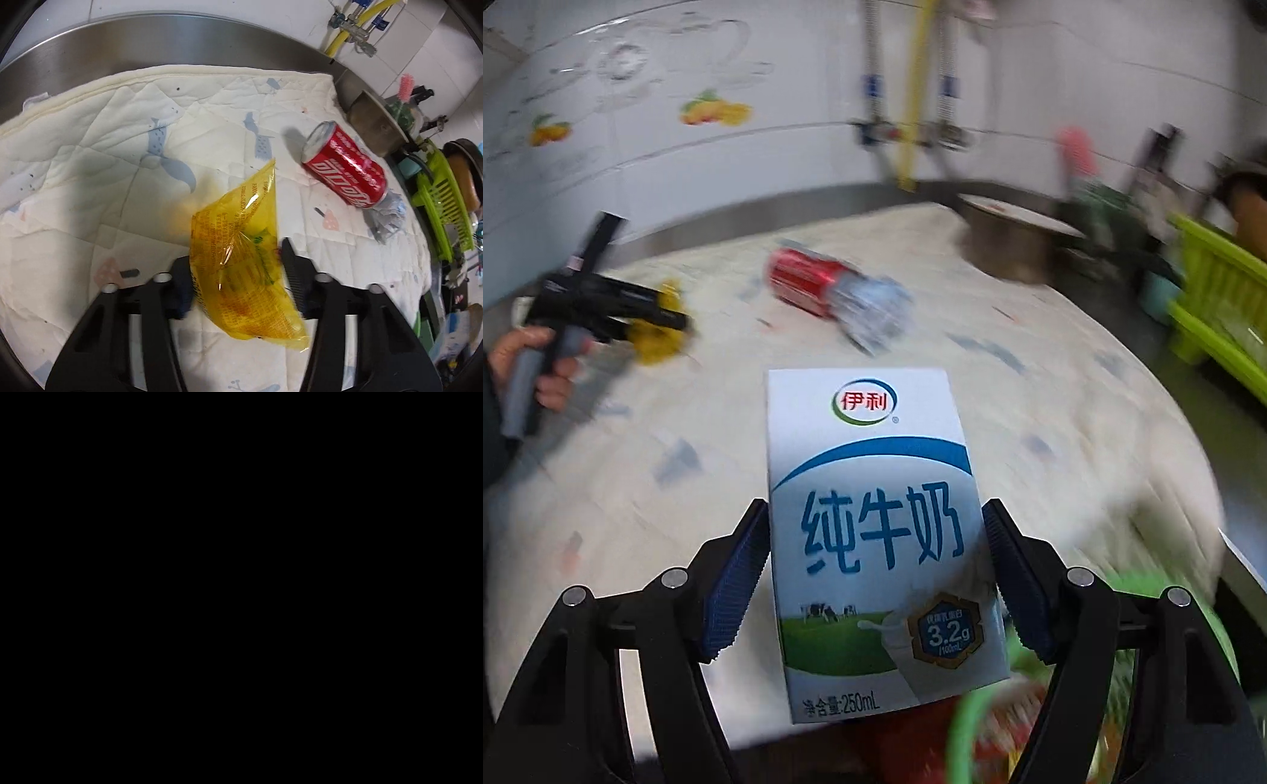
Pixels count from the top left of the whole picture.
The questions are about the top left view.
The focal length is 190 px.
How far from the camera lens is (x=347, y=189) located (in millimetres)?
193

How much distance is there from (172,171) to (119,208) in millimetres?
53

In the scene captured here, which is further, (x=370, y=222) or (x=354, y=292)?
(x=370, y=222)

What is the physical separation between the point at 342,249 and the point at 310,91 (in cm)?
32.1

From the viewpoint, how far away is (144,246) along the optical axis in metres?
0.109

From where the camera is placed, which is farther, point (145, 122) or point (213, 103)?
point (213, 103)

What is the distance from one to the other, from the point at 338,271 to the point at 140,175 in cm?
20.4

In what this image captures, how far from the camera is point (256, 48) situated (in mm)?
165

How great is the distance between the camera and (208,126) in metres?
0.181

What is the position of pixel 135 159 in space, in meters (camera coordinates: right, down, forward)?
(-0.089, -0.029, 0.134)

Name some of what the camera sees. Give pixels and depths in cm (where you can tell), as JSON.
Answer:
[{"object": "quilted cloth", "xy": [91, 157], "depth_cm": 10.5}, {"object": "lime dish rack", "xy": [437, 205]}, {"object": "crumpled grey paper wad", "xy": [387, 217], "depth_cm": 18.2}, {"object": "red cola can", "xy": [347, 169], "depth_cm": 17.7}, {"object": "crinkled yellow plastic wrapper", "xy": [242, 241], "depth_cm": 9.4}, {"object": "metal pot", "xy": [374, 121], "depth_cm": 33.1}]

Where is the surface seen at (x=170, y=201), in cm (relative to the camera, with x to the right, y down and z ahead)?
(-5.4, 0.5, 13.3)

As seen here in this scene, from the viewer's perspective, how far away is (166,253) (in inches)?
4.45

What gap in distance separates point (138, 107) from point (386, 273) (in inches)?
13.34

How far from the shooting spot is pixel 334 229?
0.186 meters

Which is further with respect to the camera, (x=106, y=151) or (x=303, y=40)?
(x=303, y=40)

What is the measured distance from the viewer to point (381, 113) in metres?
0.309

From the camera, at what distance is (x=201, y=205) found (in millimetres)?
141
